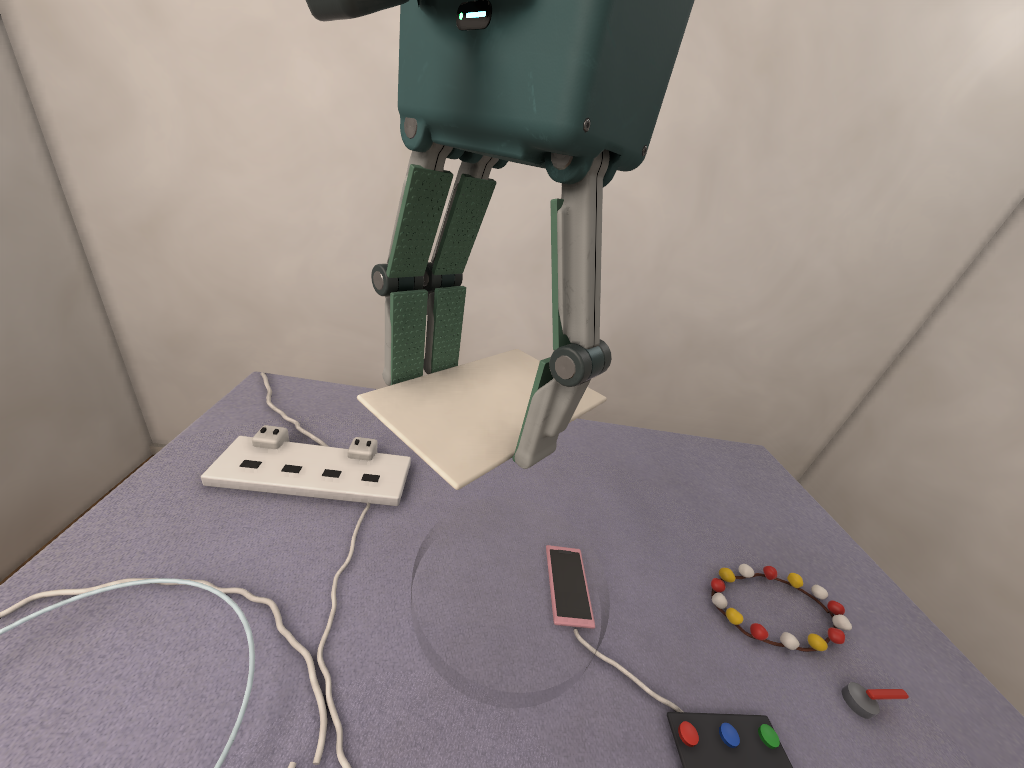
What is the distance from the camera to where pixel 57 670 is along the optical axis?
18.45 inches

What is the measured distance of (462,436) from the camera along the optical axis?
0.222 meters

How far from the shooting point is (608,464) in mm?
1048

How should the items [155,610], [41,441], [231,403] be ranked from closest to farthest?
[155,610]
[231,403]
[41,441]

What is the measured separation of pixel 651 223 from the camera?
1245 mm

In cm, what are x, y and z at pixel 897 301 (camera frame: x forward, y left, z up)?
(142.1, -147.7, 31.6)

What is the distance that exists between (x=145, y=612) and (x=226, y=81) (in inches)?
50.46

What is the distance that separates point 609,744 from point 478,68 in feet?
2.430

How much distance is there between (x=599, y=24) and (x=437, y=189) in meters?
0.112

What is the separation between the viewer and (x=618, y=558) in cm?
78.3

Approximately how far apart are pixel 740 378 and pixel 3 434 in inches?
98.38

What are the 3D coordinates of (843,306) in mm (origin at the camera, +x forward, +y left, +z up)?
(1423, -1272, 297)

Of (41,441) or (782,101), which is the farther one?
(41,441)

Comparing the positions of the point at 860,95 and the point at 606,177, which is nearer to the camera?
the point at 606,177

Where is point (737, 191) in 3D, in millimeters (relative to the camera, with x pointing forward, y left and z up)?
(1206, -733, 626)

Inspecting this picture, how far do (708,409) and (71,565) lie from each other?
1893mm

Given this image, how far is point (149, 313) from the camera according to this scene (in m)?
1.332

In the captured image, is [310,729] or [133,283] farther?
[133,283]

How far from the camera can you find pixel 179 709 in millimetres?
461

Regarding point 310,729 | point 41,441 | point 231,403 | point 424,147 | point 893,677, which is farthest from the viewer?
point 41,441

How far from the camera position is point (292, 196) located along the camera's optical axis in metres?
1.163

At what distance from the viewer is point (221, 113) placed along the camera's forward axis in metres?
1.052

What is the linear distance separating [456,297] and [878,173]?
1.654 metres
